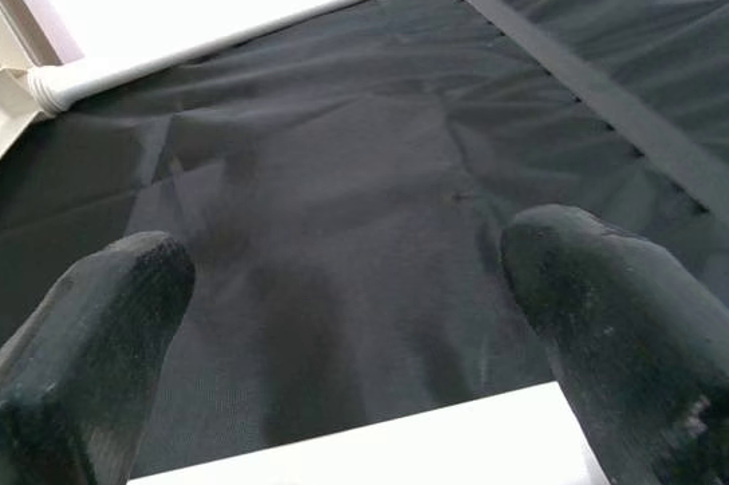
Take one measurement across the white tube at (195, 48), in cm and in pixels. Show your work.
True size ≈ 34.4 cm
Endpoints: (32, 94), (342, 7)
Size in pixels = √((342 - 32)² + (94 - 7)²) = 322 px
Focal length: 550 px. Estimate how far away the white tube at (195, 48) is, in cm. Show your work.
Depth = focal length · true size / size in pixels = 550 · 34.4 / 322 = 58.8 cm
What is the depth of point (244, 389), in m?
0.22
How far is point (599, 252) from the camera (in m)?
0.07
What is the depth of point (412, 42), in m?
0.47
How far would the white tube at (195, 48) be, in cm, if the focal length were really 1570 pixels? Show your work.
Depth = focal length · true size / size in pixels = 1570 · 34.4 / 322 = 167.7 cm
